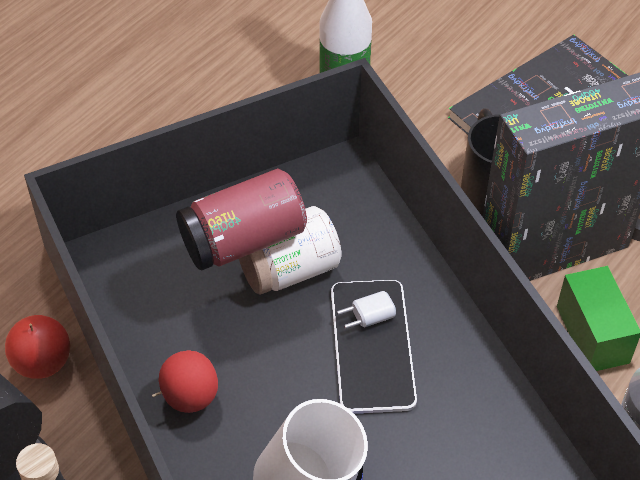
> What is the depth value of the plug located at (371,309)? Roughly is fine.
Approx. 4 feet.
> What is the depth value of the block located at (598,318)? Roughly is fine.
Approx. 4 feet.
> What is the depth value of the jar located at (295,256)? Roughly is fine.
Approx. 4 feet.
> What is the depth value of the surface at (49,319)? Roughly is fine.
Approx. 4 feet.
